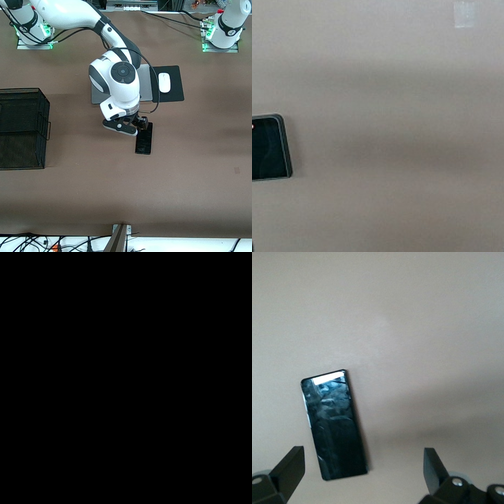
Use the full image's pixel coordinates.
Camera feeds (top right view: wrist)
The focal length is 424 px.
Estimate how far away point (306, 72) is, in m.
0.524
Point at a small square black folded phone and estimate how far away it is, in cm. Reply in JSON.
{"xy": [258, 148], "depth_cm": 53.7}
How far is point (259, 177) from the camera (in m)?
0.545
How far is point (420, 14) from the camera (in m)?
0.502
